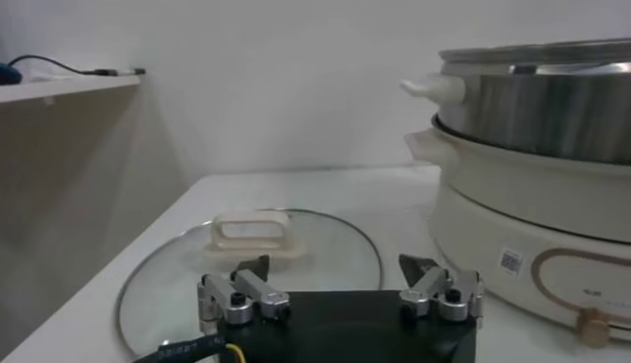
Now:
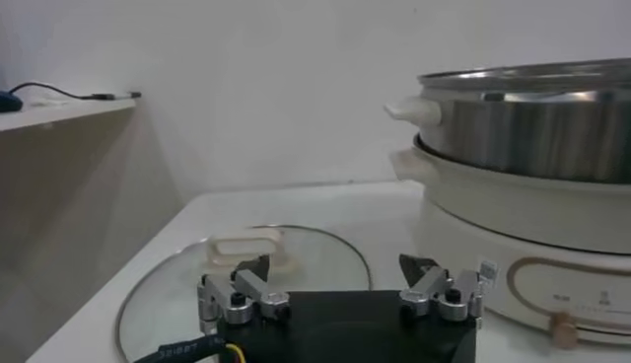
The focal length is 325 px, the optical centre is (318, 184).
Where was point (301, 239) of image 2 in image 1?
[308, 223]
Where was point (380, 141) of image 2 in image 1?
[392, 124]
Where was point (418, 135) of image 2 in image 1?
[437, 116]
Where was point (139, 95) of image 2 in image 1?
[143, 71]
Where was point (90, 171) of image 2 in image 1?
[94, 150]
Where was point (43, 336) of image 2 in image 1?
[52, 314]
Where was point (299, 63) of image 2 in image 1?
[309, 40]
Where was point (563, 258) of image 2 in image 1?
[597, 250]
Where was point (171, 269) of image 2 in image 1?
[174, 252]
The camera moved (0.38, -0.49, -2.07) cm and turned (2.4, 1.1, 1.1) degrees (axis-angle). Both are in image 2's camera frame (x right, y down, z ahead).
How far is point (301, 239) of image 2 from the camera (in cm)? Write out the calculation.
In image 1: (308, 223)
Lens distortion: small
Corrected for the turn = (308, 223) rotated by (-2.4, -1.1, -1.1) degrees = (303, 237)
Disparity in x = 303 - 301 = 2 px, too small to triangulate
Depth ~ 47.3 cm
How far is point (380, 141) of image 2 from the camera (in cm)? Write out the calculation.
In image 1: (392, 124)
Lens distortion: small
Corrected for the turn = (392, 124) rotated by (-2.4, -1.1, -1.1) degrees = (384, 137)
Disparity in x = 384 - 380 = 4 px, too small to triangulate
Depth ~ 65.9 cm
